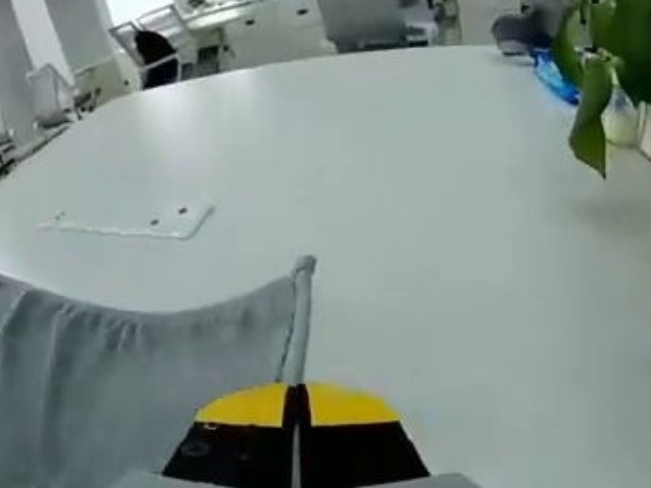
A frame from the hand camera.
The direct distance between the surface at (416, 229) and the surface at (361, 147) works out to 159mm.
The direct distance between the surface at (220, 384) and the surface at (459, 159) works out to 302mm.
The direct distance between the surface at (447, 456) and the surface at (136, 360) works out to 213mm.
